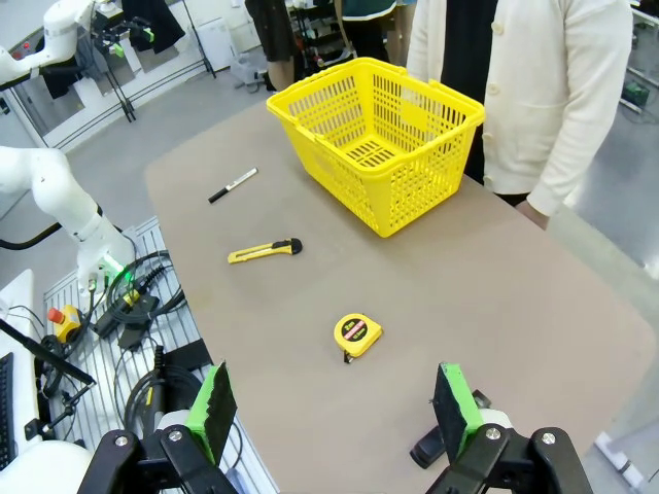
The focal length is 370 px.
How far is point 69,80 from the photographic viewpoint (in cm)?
299.9

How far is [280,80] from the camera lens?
2.377 meters

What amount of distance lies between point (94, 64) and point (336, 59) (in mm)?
2592

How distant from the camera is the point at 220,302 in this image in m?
0.644

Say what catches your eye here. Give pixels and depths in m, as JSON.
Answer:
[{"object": "stapler", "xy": [424, 451], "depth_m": 0.413}]

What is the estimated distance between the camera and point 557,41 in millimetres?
460

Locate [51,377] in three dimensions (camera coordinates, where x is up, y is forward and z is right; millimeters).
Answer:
(-314, 739, -716)

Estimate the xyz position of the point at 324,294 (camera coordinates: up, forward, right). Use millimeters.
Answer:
(-64, 612, -7)

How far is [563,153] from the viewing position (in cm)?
54.5

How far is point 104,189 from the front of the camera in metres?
2.715

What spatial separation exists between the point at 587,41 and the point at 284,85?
7.522 ft

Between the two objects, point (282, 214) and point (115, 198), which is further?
point (115, 198)

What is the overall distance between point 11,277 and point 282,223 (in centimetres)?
306.7

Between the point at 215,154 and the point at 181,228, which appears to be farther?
the point at 215,154

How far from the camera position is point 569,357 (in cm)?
45.3

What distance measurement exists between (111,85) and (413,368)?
171.74 inches

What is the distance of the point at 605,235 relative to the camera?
1.576m

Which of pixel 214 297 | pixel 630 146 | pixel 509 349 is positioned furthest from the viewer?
pixel 630 146
